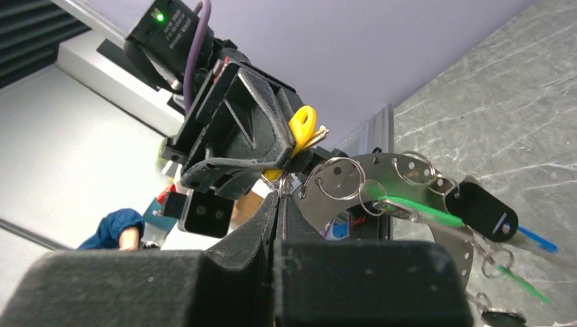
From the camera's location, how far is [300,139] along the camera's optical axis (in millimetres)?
142

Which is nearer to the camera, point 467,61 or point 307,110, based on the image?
point 307,110

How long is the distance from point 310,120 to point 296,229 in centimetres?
6.5

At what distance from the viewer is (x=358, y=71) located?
0.683 meters

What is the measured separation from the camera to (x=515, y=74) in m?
0.440

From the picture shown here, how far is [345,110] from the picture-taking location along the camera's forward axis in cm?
76.4

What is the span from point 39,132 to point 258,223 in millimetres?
3102

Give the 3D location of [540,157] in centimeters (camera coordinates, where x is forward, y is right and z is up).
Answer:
(33.5, 28.4, 0.6)

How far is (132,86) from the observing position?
2.752 metres

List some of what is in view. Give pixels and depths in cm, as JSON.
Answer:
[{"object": "yellow key", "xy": [303, 126], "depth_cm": 14.5}]

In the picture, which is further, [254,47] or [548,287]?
[254,47]

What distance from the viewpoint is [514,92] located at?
0.421 metres

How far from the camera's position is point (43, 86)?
101.02 inches

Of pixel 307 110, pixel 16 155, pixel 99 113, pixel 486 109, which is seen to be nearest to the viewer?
pixel 307 110

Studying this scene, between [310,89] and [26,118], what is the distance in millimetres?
2776

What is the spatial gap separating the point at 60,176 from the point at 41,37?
118.5 centimetres

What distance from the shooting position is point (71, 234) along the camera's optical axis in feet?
7.237

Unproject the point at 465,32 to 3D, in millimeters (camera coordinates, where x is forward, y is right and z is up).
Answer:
(577, 338, 256)
